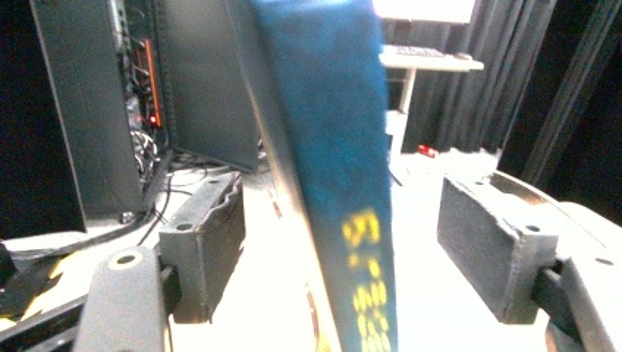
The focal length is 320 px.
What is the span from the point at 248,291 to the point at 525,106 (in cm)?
137.4

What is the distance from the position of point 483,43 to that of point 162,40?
77.51 inches

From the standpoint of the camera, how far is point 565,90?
49.12 inches

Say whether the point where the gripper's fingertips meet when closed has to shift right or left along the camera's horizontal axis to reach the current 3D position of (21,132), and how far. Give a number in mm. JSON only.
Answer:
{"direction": "left", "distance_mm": 897}

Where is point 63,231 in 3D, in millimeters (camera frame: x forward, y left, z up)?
(1168, 918, -200)

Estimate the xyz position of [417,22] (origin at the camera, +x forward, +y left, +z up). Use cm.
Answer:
(184.3, -61.3, 89.9)

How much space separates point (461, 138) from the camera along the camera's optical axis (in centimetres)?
244.6

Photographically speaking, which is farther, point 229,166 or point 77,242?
point 229,166

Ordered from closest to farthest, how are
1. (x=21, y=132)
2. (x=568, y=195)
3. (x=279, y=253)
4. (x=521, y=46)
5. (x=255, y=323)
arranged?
(x=255, y=323) < (x=279, y=253) < (x=21, y=132) < (x=568, y=195) < (x=521, y=46)

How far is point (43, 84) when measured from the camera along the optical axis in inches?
36.50

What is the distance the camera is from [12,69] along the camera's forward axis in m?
0.887

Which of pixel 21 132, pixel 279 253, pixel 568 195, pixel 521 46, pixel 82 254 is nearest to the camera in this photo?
pixel 279 253

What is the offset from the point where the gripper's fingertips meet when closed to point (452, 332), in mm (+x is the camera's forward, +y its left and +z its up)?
(210, -134, -151)

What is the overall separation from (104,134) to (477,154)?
2.432 m

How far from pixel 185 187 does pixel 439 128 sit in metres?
1.786

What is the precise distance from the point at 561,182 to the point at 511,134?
35.6 centimetres

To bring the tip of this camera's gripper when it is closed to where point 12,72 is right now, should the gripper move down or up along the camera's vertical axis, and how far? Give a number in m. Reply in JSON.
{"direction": "up", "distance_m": 0.301}

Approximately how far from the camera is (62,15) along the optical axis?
996 mm

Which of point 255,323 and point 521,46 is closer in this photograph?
point 255,323

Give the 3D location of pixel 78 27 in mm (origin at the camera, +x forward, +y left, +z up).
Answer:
(1022, 756, 485)

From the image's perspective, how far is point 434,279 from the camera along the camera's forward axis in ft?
1.270

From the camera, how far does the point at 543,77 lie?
122.5cm

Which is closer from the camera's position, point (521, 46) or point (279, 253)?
point (279, 253)

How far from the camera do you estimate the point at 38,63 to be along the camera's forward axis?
0.900 meters

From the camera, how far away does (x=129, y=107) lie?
1507mm

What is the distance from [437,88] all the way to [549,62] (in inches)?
39.99

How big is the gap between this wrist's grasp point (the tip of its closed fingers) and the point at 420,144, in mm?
2428
